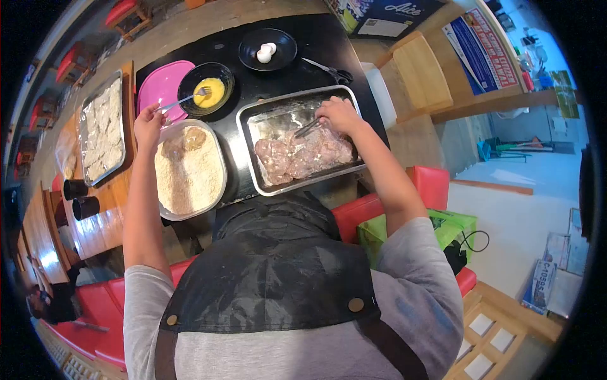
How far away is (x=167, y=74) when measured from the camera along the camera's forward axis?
428 mm

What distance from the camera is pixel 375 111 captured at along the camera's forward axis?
0.553 meters

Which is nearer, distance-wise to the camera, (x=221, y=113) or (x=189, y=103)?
(x=189, y=103)

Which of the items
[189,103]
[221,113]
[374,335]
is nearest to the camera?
[374,335]

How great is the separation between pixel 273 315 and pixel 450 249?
0.603 m

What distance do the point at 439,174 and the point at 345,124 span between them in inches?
32.98

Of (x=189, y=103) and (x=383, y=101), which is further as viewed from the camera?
(x=383, y=101)

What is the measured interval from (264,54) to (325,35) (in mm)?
250

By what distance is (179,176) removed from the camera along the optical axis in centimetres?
45.0

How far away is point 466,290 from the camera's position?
0.399 metres

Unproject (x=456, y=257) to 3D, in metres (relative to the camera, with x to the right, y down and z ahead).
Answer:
(0.521, 0.215, 0.447)

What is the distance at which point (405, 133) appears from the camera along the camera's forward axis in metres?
1.345

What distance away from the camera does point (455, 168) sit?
56.61 inches

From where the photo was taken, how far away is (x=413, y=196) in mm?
307

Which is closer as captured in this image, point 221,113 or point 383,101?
point 221,113

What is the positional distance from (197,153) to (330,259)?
16.60 inches

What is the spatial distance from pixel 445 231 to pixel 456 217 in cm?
9.9

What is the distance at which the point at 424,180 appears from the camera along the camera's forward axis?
2.900ft

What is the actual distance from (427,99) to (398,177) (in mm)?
590

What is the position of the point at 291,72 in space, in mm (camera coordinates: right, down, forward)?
(-20, -367, 516)

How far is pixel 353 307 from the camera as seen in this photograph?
16.2 centimetres

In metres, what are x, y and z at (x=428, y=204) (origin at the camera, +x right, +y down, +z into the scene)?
(0.707, 0.067, 0.873)

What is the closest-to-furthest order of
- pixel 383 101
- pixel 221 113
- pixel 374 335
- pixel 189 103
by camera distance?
1. pixel 374 335
2. pixel 189 103
3. pixel 221 113
4. pixel 383 101
